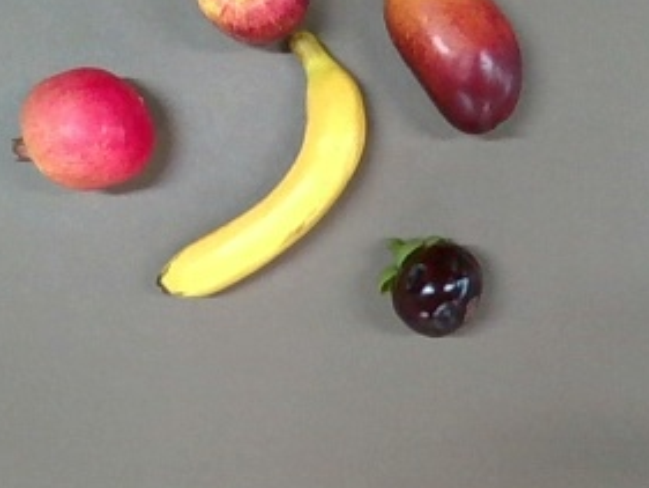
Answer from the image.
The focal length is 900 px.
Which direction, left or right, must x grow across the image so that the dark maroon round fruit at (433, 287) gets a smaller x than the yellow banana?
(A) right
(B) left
(B)
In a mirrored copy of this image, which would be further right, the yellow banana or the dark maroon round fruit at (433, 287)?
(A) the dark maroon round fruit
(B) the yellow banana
(B)
